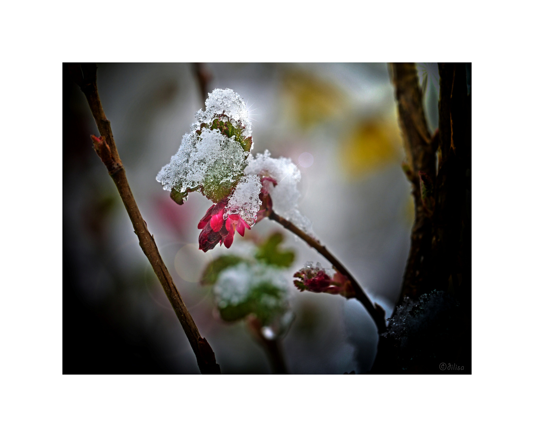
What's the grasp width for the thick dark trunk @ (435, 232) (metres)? 0.021
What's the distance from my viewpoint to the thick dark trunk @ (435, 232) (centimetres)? 15.4
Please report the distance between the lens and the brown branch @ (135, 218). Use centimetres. 12.2
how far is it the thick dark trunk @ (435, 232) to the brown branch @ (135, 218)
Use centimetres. 10.1
